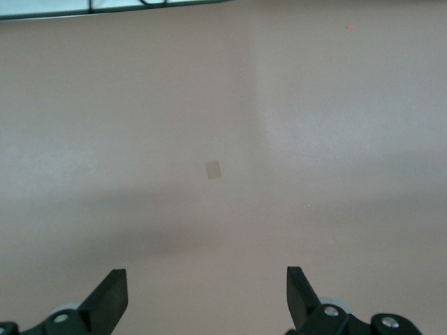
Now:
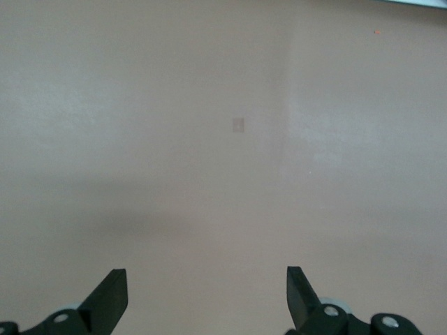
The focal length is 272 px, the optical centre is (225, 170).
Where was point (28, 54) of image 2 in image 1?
out of view
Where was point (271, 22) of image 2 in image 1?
[224, 44]
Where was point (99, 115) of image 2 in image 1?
[52, 194]
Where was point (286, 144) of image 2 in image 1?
[274, 178]
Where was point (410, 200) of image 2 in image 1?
[432, 210]
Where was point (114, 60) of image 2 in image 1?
[55, 128]
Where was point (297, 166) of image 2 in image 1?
[292, 201]
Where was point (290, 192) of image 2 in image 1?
[290, 233]
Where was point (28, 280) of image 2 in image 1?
out of view
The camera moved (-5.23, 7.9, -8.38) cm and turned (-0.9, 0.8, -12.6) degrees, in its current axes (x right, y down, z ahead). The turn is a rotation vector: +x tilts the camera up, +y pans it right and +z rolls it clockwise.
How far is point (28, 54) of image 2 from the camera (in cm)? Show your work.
In image 1: out of view, so can't triangulate
Depth by eye: about 53.3 cm
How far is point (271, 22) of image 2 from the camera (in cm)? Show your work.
In image 1: (224, 44)
Lens distortion: small
Corrected for the turn = (224, 44) rotated by (0.9, -0.8, 12.6) degrees = (248, 41)
Disparity in x = 248 - 271 = -23 px
Pixels from centre = 248 - 225 = 23 px
Depth = (focal length * move right - pixels from centre * move ahead) / disparity = (272 * (-5.23) - 23 * (-8.38)) / (-23) = (-1422.56 - (-192.74)) / (-23) = -1229.82 / (-23) = 53.5 cm
